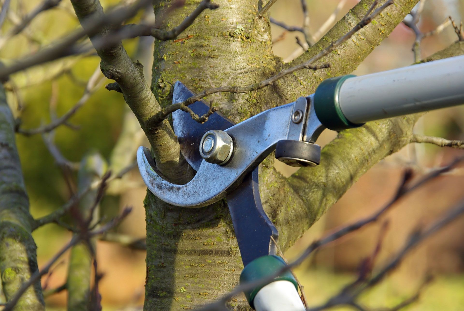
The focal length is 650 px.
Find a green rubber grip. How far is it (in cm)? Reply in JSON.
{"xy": [331, 104], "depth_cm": 45.7}
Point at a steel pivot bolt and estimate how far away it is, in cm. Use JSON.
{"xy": [216, 147], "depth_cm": 52.1}
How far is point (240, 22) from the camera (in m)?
0.60
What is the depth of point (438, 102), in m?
0.43
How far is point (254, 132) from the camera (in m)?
0.52
